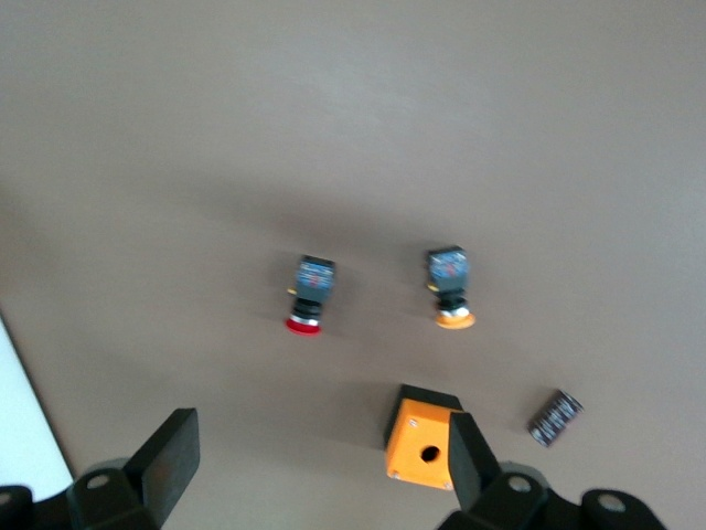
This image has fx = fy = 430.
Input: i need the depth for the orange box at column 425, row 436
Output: 0.438m.
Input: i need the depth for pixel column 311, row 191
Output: 0.428m.
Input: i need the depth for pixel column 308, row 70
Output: 0.397m.
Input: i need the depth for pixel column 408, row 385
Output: 0.489m.
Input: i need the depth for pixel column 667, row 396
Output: 0.502m.
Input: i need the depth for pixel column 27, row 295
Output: 0.453m.
